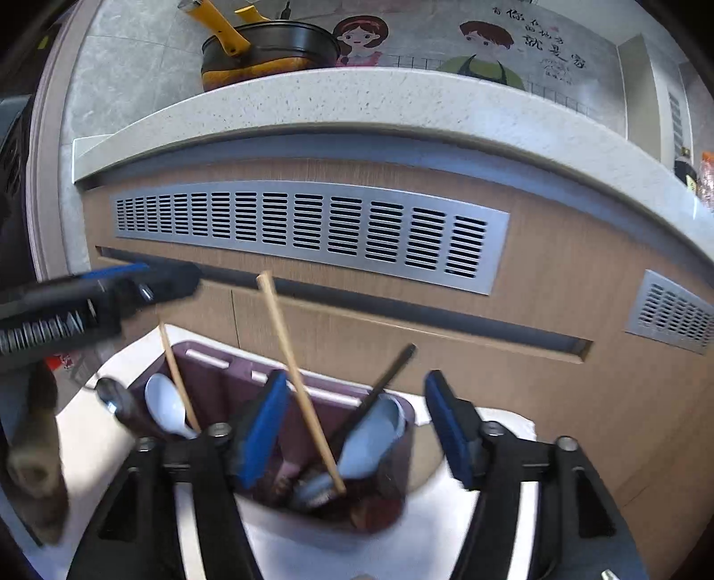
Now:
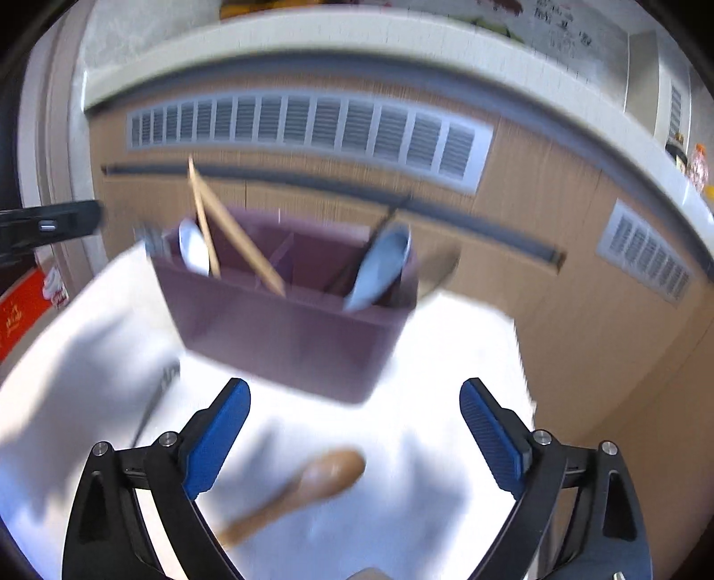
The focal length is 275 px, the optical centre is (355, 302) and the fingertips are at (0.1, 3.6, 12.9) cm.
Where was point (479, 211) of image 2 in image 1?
[494, 311]
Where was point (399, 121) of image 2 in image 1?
[393, 213]
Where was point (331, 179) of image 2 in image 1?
[320, 285]
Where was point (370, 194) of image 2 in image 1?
[366, 303]
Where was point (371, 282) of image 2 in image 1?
[360, 460]
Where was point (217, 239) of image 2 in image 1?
[191, 388]
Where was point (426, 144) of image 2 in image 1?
[428, 239]
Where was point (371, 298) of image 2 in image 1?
[359, 478]
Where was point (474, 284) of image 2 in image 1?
[488, 390]
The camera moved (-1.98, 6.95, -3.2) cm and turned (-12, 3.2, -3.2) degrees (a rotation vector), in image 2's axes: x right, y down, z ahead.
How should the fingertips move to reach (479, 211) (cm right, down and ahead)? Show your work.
In image 1: (494, 311)
Lens distortion: too large to triangulate
Estimated depth ≈ 28.1 cm
Right of the camera ≈ 14.2 cm
Down from the camera ≈ -10.5 cm
Offset = (right, down, depth) − fingertips = (14.2, -10.5, 28.1) − (0.1, 3.6, 12.9) = (14.1, -14.1, 15.2) cm
If I closed now, would that point be between the fingertips? no
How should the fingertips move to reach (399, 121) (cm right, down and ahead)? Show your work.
In image 1: (393, 213)
Lens distortion: too large to triangulate
Estimated depth ≈ 24.5 cm
Right of the camera ≈ 4.7 cm
Down from the camera ≈ -19.5 cm
Offset = (right, down, depth) − fingertips = (4.7, -19.5, 24.5) − (0.1, 3.6, 12.9) = (4.6, -23.1, 11.6) cm
If I closed now, would that point be between the fingertips? no
